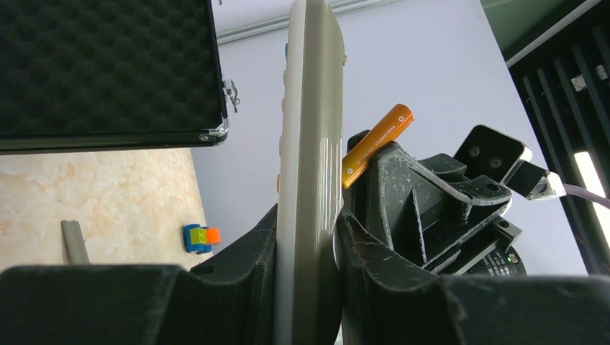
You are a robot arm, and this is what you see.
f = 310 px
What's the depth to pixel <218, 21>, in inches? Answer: 33.8 inches
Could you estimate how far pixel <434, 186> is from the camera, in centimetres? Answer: 16.2 centimetres
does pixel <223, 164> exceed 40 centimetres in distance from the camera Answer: yes
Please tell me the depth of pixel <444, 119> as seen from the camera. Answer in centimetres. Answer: 87.7 centimetres
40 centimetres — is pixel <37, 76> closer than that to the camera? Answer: yes
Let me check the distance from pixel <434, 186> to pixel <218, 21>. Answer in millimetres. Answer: 879 millimetres
